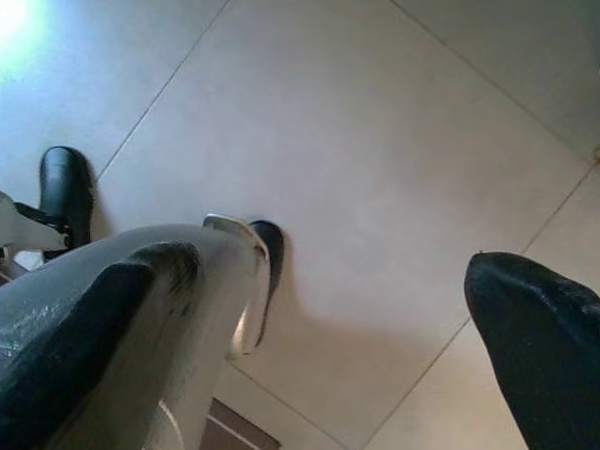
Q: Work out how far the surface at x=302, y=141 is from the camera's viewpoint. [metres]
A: 0.618 m.
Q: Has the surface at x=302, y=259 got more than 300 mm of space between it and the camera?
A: Yes.
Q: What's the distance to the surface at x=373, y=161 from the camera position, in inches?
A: 24.4 in.
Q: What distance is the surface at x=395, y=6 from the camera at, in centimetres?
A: 59.6 cm.
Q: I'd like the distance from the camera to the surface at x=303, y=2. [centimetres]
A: 59.5 cm.
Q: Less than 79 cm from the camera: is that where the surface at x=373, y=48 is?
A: Yes.
